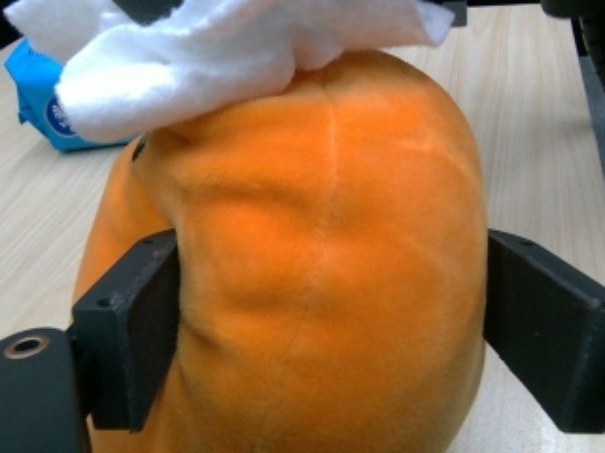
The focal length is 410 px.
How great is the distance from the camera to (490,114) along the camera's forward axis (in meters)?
0.249

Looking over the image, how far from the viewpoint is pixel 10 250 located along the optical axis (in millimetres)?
235

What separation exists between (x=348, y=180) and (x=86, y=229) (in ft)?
0.707

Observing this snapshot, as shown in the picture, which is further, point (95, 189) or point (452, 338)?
point (95, 189)

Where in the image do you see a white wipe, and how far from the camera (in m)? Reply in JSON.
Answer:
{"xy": [207, 50], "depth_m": 0.081}

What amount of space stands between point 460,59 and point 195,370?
300mm

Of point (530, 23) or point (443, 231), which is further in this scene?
point (530, 23)

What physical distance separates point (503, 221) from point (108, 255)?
6.68 inches

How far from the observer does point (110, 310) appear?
0.062 metres

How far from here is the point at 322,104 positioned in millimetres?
88

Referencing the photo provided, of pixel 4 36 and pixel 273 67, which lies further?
pixel 4 36

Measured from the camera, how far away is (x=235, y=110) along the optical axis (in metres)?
0.089

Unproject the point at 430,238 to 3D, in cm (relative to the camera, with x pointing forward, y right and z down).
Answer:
(7.1, 2.2, 0.2)

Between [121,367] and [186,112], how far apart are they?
0.052m

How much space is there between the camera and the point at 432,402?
68mm

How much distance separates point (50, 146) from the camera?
1.016 ft

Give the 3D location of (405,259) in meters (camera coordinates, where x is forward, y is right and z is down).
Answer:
(0.069, 0.017, 0.006)

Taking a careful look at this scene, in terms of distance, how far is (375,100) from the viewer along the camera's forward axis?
7.5 cm

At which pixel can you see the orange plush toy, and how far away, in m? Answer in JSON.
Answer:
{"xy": [311, 284], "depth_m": 0.067}
